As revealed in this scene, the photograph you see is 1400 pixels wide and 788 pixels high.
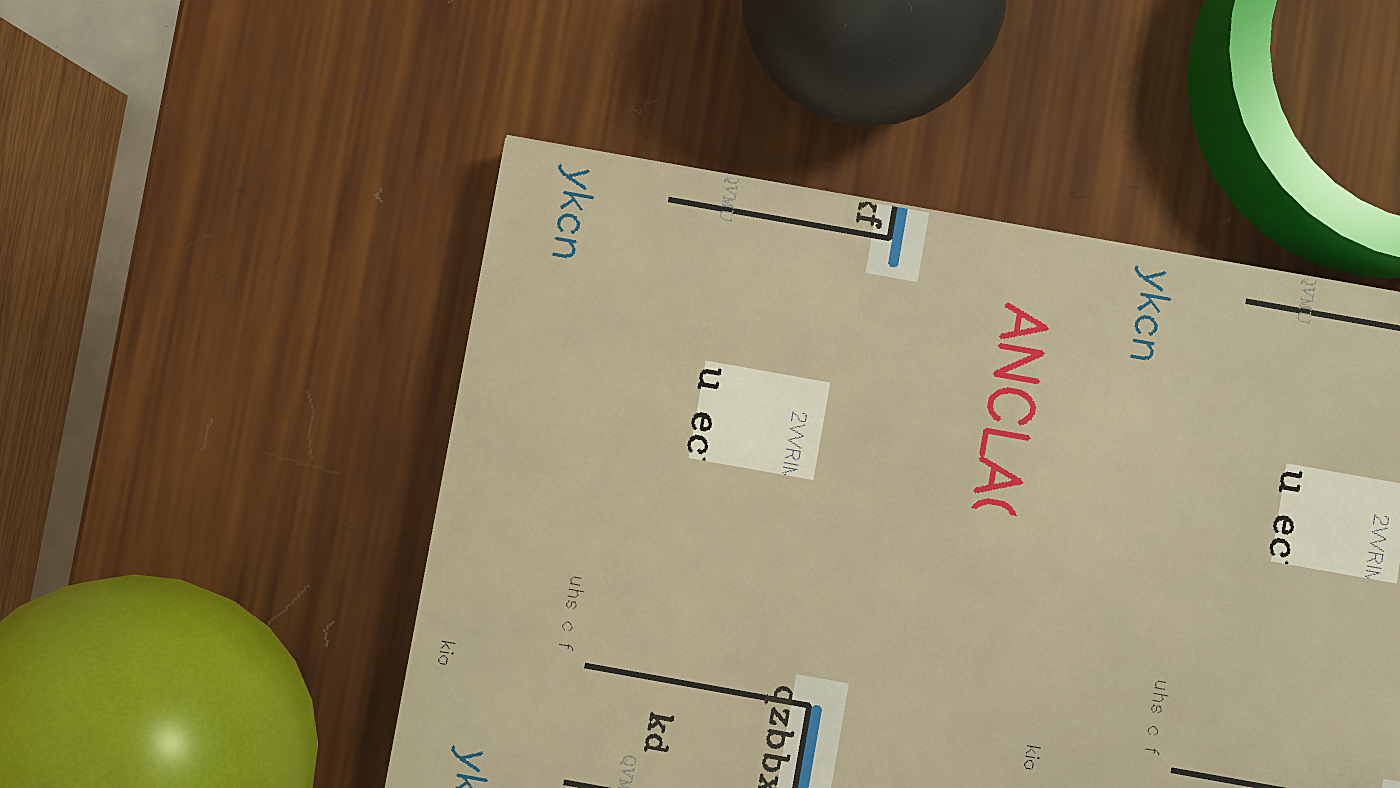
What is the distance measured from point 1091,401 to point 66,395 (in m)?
0.88

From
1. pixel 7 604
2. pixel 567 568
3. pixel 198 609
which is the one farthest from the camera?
pixel 7 604

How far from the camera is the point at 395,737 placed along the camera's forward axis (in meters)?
0.28

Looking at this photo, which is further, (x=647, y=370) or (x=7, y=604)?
(x=7, y=604)

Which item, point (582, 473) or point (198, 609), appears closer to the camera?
point (198, 609)

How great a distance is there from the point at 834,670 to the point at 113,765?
14.4 cm

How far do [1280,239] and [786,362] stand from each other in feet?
0.40

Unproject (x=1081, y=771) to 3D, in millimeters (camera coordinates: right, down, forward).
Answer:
(84, 83, 278)

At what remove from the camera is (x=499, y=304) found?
282 millimetres

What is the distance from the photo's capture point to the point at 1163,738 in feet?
0.91

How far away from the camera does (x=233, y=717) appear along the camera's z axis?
240mm

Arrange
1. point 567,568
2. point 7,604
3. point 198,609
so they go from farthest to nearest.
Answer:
point 7,604, point 567,568, point 198,609

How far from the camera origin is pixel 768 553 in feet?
0.92

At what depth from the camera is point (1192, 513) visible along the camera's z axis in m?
0.28

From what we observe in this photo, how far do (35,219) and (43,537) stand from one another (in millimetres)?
247

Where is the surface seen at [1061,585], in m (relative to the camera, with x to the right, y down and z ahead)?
(0.080, 0.042, 0.279)

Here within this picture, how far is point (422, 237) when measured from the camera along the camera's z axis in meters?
0.30

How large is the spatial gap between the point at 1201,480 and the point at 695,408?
11.3 cm

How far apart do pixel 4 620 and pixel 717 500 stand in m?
0.14

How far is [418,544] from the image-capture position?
29.6 cm

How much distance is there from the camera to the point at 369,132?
300mm

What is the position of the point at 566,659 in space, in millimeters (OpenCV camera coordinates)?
(-29, 58, 278)

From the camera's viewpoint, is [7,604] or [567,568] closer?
[567,568]
